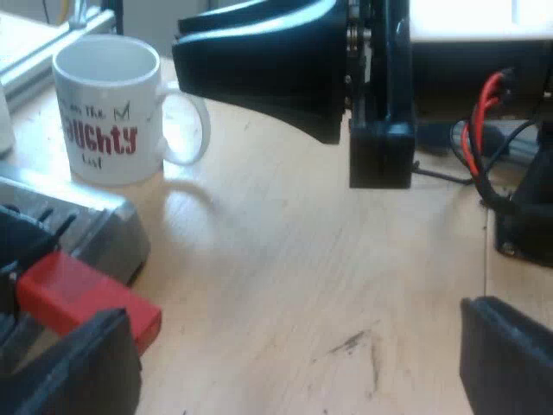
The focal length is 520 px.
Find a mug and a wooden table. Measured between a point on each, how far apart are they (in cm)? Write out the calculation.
Mug: pixel (108, 107), depth ~ 39.7 cm
Wooden table: pixel (285, 269), depth ~ 40.4 cm
Gap across the image ~ 18.1 cm
Depth gap = 40.4 - 39.7 = 0.7 cm
Distance = sqrt(gap across the image**2 + depth gap**2) = sqrt(18.1**2 + 0.7**2) = 18.1 cm
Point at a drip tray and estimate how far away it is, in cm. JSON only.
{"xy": [104, 228], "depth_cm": 33.3}
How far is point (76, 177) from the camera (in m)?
0.449
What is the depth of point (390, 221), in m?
0.463
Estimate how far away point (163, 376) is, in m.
0.325
